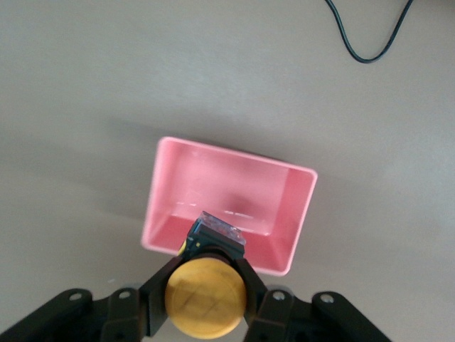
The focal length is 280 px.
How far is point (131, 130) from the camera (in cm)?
30.8
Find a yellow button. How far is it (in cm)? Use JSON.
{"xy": [206, 292], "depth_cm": 12.6}
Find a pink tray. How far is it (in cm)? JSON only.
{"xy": [258, 194], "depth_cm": 32.4}
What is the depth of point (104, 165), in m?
0.316
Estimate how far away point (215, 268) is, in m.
0.127
